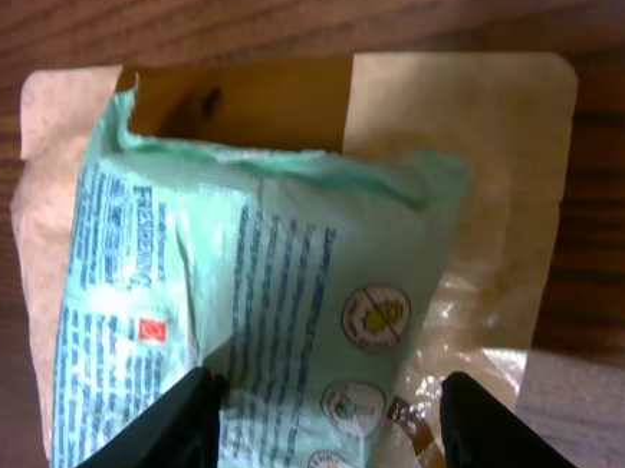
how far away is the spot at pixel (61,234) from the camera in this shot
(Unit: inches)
Maybe 4.9 inches.

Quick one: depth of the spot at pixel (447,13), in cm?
I'd estimate 9.0 centimetres.

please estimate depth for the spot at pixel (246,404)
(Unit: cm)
Depth: 9.1 centimetres.

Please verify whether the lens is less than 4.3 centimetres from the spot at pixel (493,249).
No.

